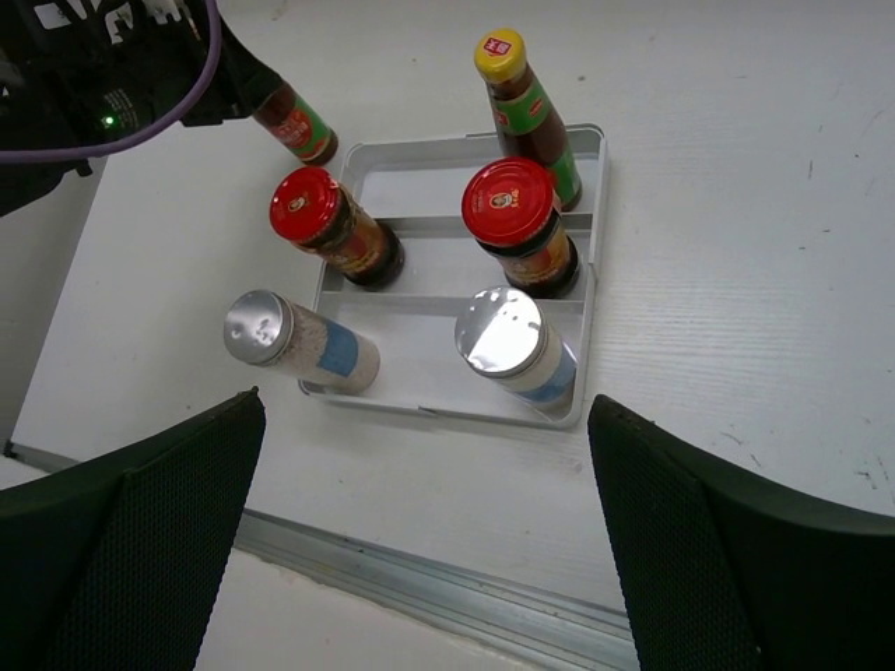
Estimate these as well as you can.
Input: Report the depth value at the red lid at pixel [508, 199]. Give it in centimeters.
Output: 37.8 centimeters.
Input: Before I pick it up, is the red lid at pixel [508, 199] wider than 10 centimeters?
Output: Nope.
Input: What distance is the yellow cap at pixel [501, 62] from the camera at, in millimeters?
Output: 343 millimeters.
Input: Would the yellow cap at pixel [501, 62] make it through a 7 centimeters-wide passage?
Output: Yep.
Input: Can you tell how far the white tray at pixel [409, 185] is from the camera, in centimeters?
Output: 58.1 centimeters.
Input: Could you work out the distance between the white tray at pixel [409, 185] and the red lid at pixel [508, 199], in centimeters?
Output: 23.0 centimeters.
